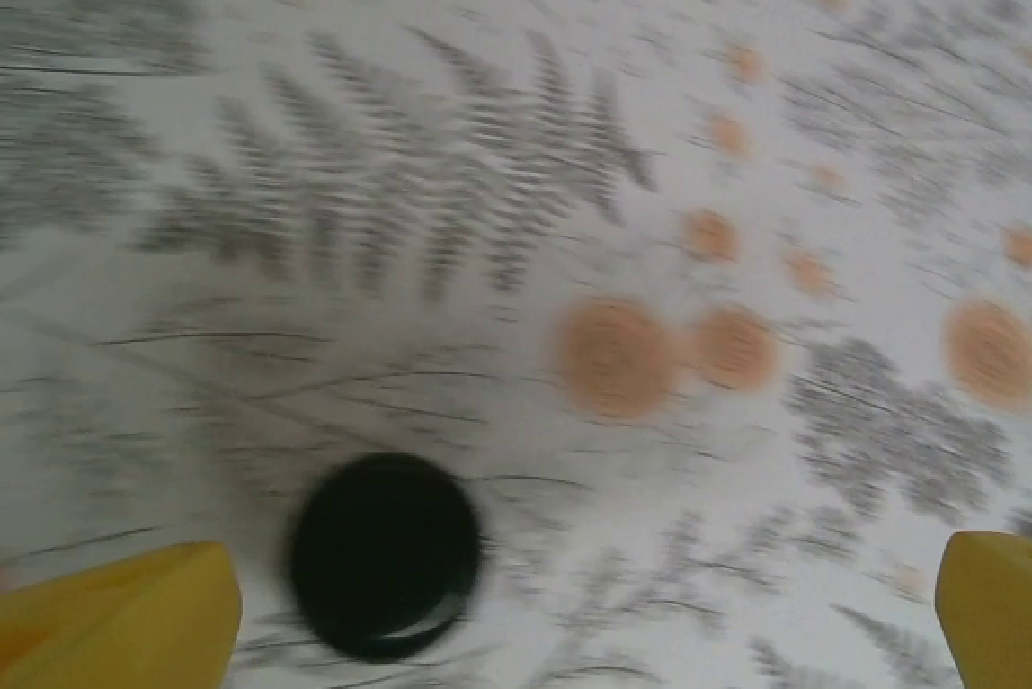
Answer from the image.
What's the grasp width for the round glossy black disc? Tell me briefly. 4.5 centimetres wide.
